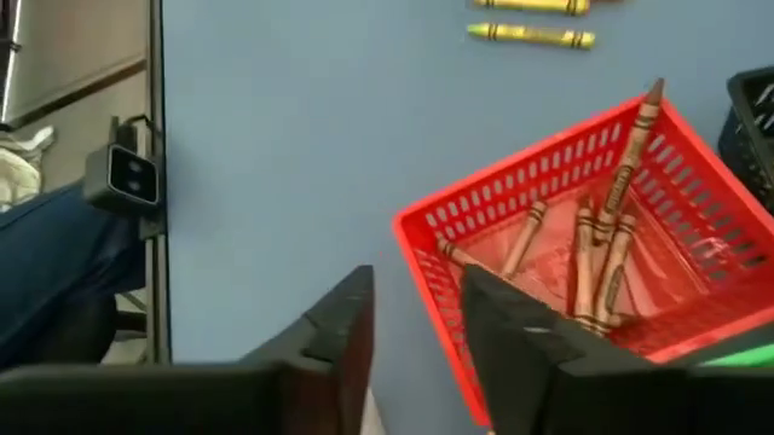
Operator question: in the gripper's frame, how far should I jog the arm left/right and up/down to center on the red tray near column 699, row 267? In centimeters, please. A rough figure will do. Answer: 16 centimeters right / 4 centimeters down.
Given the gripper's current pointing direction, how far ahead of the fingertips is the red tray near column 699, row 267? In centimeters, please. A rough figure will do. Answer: ~9 centimeters.
